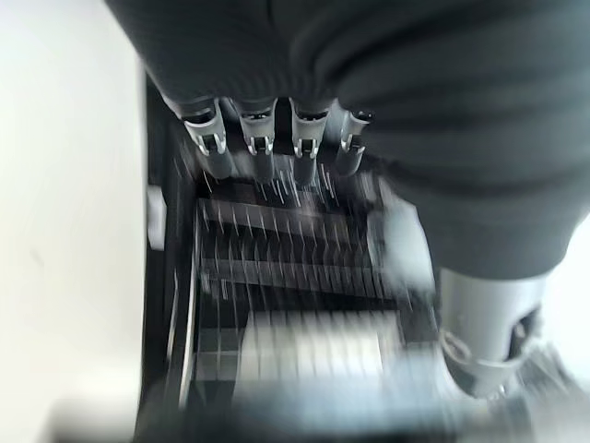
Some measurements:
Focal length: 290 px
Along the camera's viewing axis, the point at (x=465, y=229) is 8.0 centimeters out.
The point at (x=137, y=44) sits 7.1 centimeters from the camera.
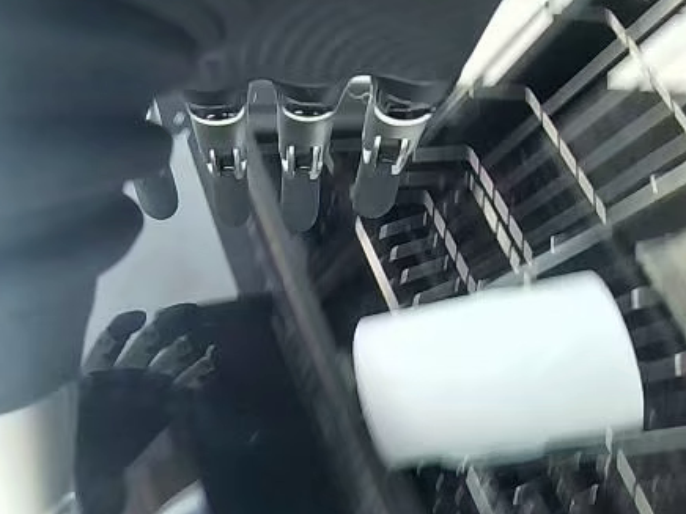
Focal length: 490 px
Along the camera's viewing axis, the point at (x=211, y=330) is 21.2 centimeters out.
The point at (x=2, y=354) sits 5.5 centimeters from the camera.
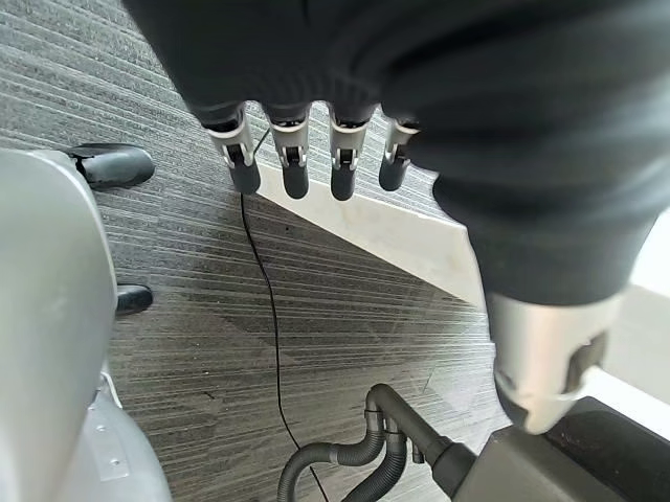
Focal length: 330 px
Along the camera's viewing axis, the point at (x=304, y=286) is 86.0 centimeters out.
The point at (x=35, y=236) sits 14.2 centimeters from the camera.
